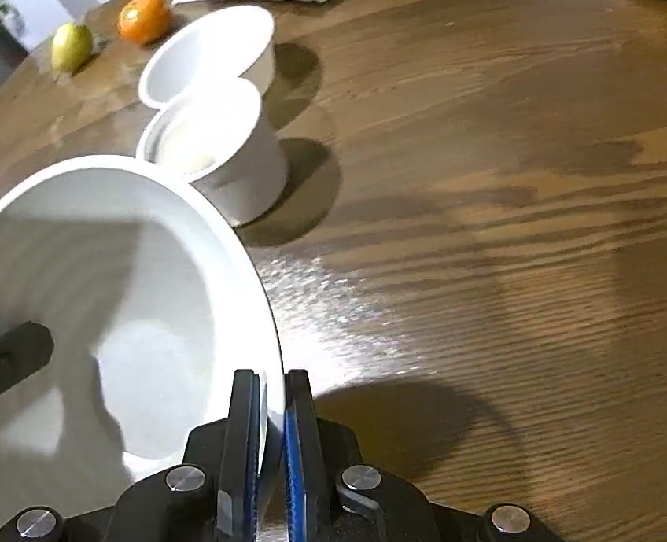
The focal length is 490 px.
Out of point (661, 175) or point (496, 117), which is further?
point (496, 117)

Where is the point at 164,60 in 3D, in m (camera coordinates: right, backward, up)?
(-0.137, -0.361, 0.177)

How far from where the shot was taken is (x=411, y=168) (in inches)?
11.20

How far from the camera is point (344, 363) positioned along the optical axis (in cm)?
24.2

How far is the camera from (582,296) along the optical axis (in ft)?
0.71

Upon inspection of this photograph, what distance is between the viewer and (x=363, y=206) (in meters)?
0.28

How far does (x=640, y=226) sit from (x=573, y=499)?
14.1 centimetres

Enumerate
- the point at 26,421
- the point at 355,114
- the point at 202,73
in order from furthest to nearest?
the point at 202,73 > the point at 355,114 > the point at 26,421

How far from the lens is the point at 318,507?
74mm

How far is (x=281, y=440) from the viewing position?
10.3cm

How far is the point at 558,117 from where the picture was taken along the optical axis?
26.8 centimetres

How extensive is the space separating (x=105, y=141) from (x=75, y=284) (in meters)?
0.30

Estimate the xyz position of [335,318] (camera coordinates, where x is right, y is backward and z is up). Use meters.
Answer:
(0.001, -0.255, -0.025)

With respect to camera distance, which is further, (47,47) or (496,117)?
(47,47)

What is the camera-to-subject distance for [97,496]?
152 millimetres

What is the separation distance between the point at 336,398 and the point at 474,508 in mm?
87

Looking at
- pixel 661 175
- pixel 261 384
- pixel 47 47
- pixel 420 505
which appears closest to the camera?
pixel 420 505

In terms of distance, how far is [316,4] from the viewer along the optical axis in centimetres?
40.2

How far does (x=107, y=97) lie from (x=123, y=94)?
1.00 inches

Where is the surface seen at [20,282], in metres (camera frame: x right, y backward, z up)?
(-0.117, -0.156, -0.005)

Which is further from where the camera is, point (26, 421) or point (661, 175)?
point (661, 175)

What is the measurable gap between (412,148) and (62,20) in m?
1.47

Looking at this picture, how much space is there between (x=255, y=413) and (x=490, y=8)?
1.183ft
